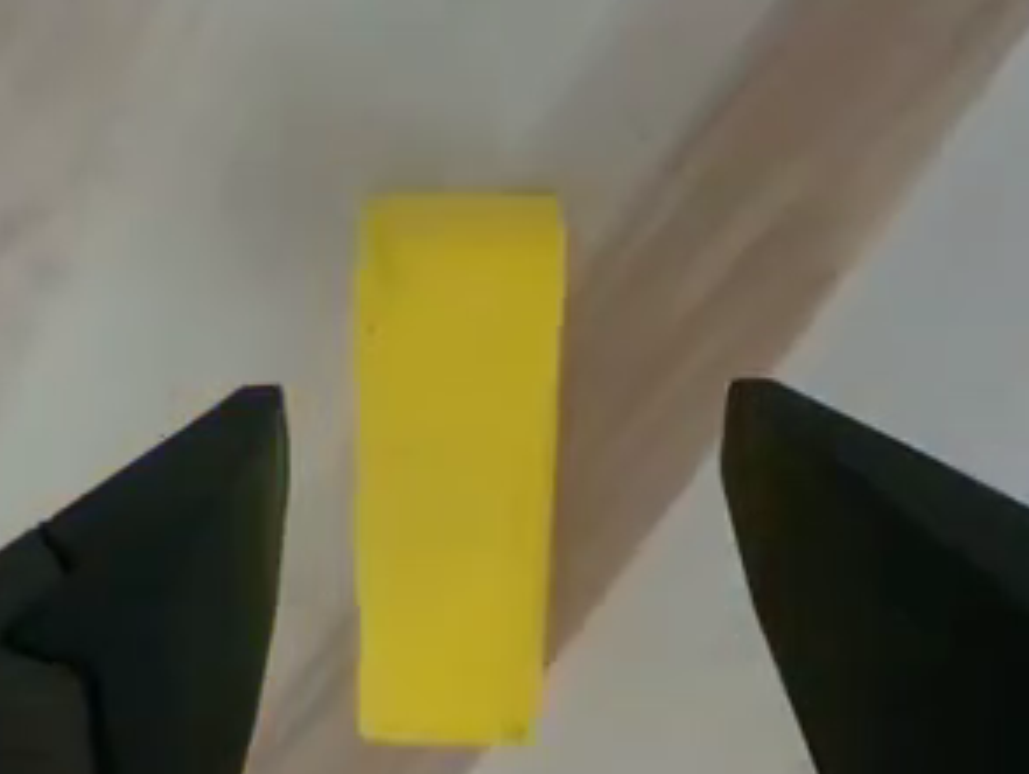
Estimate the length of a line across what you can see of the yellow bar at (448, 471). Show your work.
Real size ≈ 2.3 cm
Endpoints: (355, 471), (554, 471)
Size in the image = 554 - 355 = 199 px
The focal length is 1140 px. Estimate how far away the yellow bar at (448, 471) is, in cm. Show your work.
Distance = focal length * real size / size in the image = 1140 * 2.3 / 199 = 13.2 cm
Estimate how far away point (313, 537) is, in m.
0.163
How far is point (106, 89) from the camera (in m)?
0.144
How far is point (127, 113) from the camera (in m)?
0.145
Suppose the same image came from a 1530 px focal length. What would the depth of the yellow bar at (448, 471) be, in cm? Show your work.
Distance = focal length * real size / size in the image = 1530 * 2.3 / 199 = 17.7 cm
